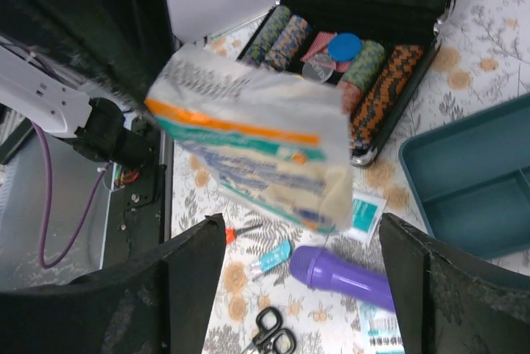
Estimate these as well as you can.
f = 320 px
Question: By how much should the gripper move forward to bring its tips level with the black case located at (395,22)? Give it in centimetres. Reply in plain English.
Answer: About 36.0 cm, forward only.

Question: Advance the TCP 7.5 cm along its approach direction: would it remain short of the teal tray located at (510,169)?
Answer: Yes.

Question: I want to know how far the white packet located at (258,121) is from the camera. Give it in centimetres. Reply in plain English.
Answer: Somewhere near 10.5 cm.

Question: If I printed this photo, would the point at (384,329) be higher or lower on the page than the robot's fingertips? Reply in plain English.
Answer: The point at (384,329) is lower in the photo.

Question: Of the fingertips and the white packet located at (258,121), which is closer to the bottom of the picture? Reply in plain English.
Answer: The fingertips are nearer the bottom of the picture than the white packet located at (258,121).

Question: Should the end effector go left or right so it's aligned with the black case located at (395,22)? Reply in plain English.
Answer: Right for the black case located at (395,22).

